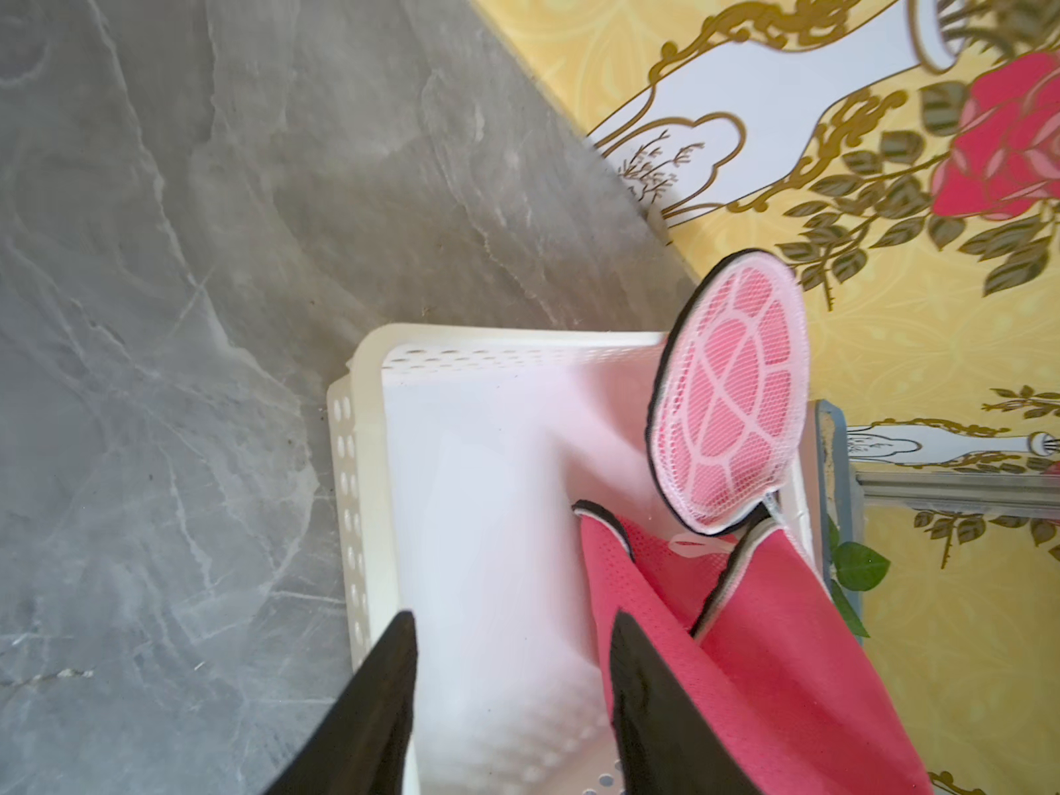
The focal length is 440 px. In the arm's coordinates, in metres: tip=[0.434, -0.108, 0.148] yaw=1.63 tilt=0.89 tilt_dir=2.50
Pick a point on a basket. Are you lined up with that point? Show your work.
Basket: at (487, 426)
Where the gripper would land, going straight down: (381, 578)
Offset right in the image ≈ 0.095 m
Offset up in the image ≈ 0.057 m
Image right, in the arm's axes = (cos(yaw), sin(yaw)) = (cos(1.63), sin(1.63)) = (-0.059, 0.998)
Image up, in the arm's axes = (-sin(yaw), cos(yaw)) = (-0.998, -0.059)
Move = offset right · image right + offset up · image up = 0.095 · (-0.059, 0.998) + 0.057 · (-0.998, -0.059) = (-0.062, 0.091) m
Goal = tip + move = (0.434, -0.108) + (-0.062, 0.091) = (0.372, -0.017) m
Length of the move = √((-0.062)² + 0.091²) = 0.110 m
Lined up (within 0.02 m)? 0.110 ≥ 0.02, so no
